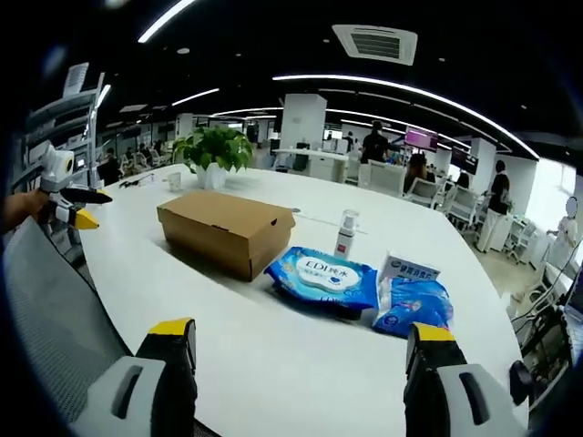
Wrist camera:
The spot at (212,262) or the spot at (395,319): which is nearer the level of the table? The spot at (212,262)
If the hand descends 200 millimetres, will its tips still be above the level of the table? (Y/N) N
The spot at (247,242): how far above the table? Approximately 83 millimetres
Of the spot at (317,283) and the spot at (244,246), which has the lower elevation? The spot at (317,283)
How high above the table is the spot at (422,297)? Approximately 64 millimetres
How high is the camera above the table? Approximately 238 millimetres
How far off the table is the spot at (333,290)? Approximately 36 millimetres
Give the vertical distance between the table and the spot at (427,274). Approximately 48 millimetres
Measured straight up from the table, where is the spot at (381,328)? Approximately 0 millimetres
